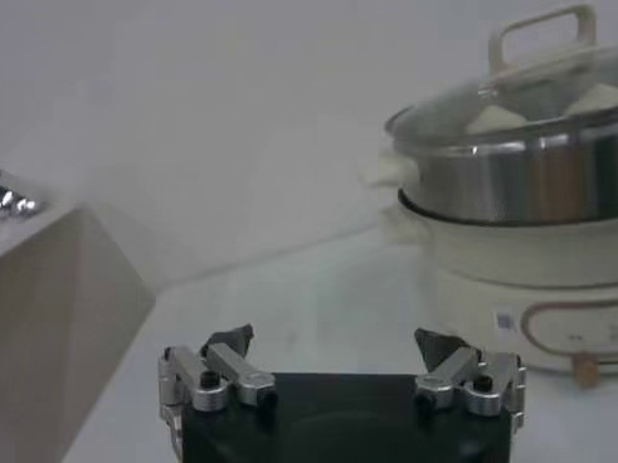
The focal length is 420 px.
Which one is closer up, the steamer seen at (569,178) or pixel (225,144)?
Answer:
The steamer seen at (569,178).
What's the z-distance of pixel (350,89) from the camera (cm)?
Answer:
Approx. 66.9 centimetres.
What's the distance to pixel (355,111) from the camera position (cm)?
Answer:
Approx. 68.1 centimetres.
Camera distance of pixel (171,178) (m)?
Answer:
Approx. 0.713 metres.
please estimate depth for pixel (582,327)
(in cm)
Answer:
Approx. 31.4 centimetres.
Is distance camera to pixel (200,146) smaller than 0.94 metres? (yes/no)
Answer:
Yes.
